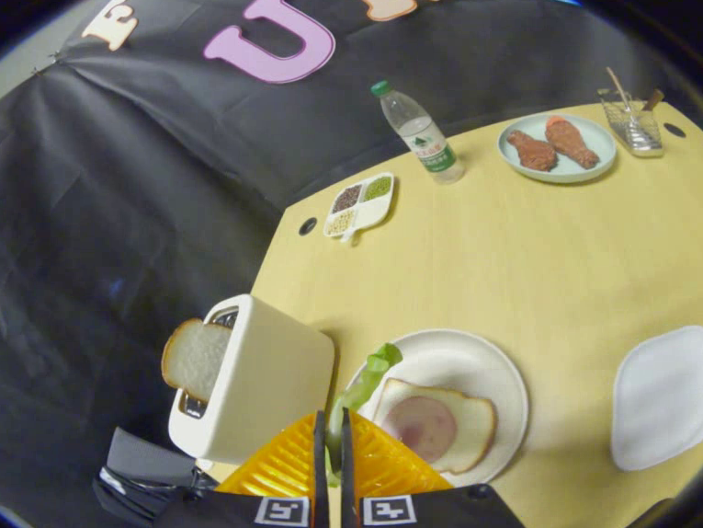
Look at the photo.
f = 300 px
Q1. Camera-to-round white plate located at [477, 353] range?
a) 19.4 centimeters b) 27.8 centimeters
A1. b

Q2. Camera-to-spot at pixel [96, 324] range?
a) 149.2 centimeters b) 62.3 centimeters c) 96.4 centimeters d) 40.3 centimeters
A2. b

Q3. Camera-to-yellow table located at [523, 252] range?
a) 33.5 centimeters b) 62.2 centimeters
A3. a

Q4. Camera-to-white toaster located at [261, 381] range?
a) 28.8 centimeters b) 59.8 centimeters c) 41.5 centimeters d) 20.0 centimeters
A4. a

